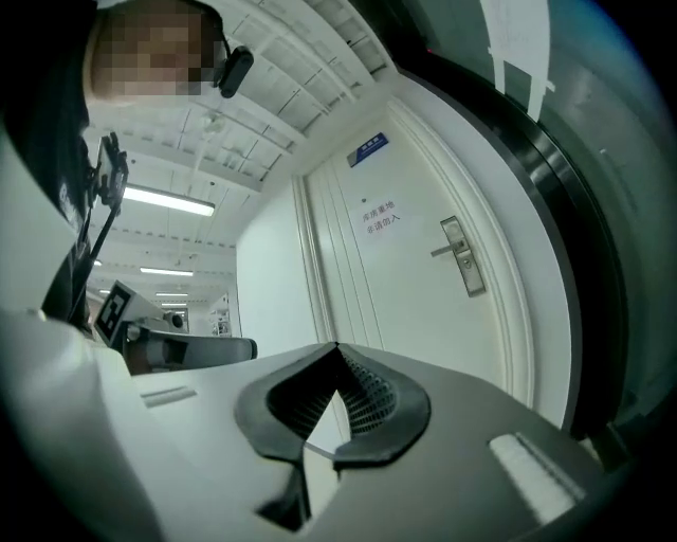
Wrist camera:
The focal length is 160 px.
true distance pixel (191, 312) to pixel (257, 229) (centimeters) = 524.0
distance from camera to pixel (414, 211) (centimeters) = 69.9
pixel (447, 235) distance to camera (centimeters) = 59.7
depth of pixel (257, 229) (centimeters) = 164.8
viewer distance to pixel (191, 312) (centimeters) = 423.0
